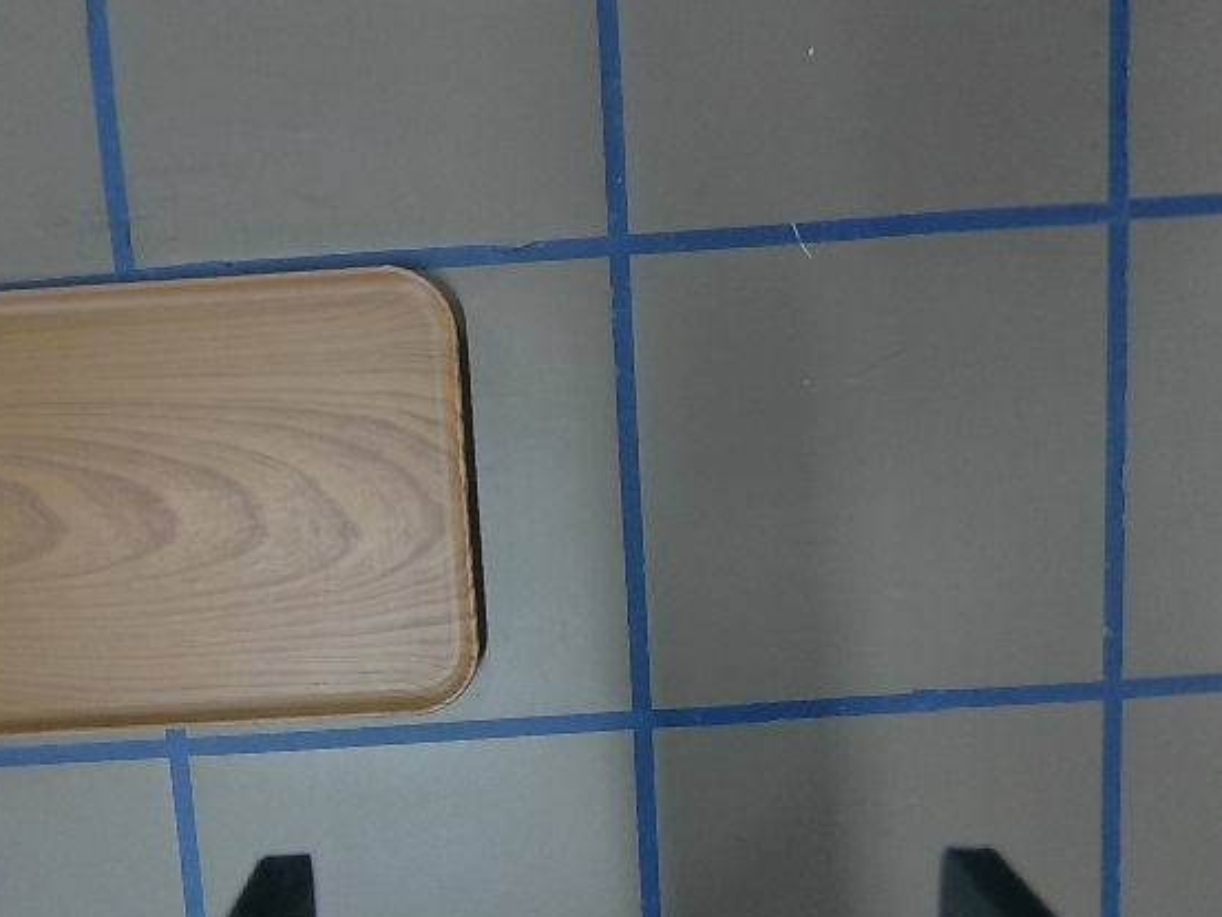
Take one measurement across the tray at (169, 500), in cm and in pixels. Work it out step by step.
True size ≈ 22.2 cm
Edges: (142, 283), (170, 722)
Size in pixels = √((170 − 142)² + (722 − 283)²) = 440 px
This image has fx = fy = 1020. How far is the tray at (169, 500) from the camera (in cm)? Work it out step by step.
Distance from the camera = focal length × true size ÷ size in pixels = 1020 × 22.2 ÷ 440 = 51.5 cm
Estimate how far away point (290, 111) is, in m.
0.487
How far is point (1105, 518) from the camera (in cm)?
51.0
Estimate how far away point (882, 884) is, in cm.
53.8
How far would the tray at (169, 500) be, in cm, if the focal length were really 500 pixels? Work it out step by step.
Distance from the camera = focal length × true size ÷ size in pixels = 500 × 22.2 ÷ 440 = 25.2 cm
